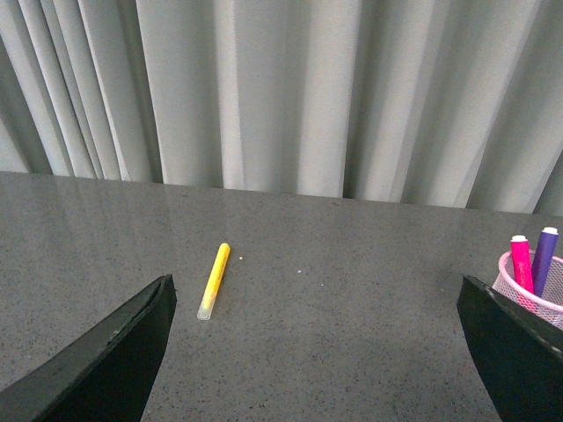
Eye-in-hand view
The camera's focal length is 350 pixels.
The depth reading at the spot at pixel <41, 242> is 51.8 cm.
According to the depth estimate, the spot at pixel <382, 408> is 32.2 cm from the camera.
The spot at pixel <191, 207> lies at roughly 62.2 cm from the camera.
